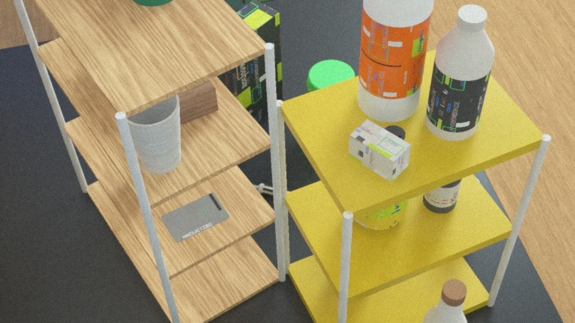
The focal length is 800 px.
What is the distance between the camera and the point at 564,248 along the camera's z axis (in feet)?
7.84

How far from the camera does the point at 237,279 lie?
128.1 cm

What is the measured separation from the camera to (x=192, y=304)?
49.37 inches

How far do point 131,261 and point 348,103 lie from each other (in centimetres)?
51.3

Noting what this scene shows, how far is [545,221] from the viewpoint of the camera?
2453 mm

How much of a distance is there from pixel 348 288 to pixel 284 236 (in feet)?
0.75

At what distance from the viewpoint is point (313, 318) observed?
1.23 meters

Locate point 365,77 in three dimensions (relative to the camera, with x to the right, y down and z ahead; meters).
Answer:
(0.091, -0.098, 0.939)

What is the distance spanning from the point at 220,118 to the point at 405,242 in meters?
0.30

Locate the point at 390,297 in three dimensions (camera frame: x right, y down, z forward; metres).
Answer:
(0.159, 0.210, 1.244)

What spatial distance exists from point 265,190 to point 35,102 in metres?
0.51

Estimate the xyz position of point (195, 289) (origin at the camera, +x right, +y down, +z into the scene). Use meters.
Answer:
(-0.146, 0.202, 1.271)

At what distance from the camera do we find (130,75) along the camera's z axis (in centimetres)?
88.0

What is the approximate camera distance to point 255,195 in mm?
1182

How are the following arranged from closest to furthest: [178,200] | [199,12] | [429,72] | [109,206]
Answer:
[199,12] < [429,72] < [178,200] < [109,206]

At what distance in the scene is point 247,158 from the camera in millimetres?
1022

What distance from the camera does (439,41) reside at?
0.89 metres

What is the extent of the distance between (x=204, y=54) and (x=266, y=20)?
480mm

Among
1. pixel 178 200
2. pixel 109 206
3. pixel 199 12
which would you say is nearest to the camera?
pixel 199 12

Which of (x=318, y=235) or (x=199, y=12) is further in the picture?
(x=318, y=235)

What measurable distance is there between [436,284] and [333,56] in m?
0.56

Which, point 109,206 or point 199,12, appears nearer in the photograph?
point 199,12

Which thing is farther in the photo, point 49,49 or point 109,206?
point 109,206
